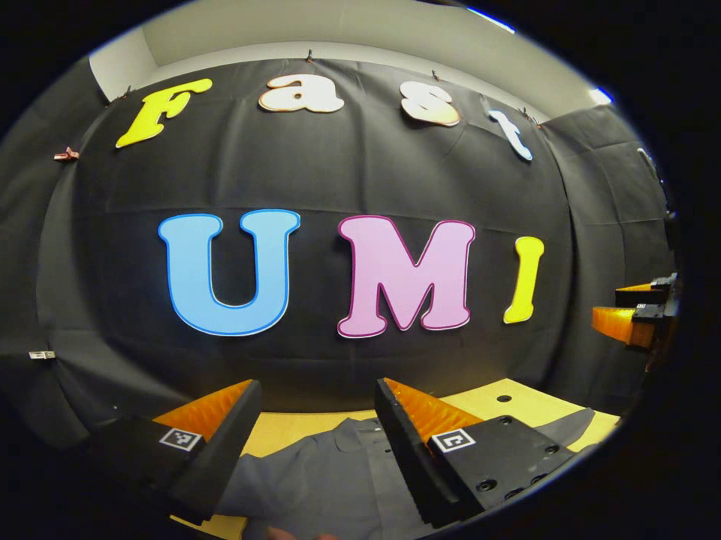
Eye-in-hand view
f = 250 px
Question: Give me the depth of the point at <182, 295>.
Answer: ~16.8 inches

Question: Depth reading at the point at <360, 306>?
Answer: ~20.7 inches

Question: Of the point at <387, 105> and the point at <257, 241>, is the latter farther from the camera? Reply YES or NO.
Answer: NO

